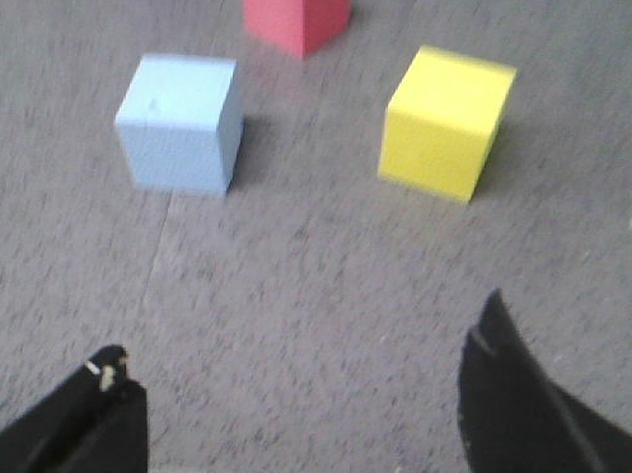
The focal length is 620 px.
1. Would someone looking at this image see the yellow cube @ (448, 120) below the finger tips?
No
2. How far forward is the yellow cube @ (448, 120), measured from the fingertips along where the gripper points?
About 249 mm
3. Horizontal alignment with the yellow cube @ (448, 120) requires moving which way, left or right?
Right
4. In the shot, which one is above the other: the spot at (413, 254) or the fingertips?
The spot at (413, 254)
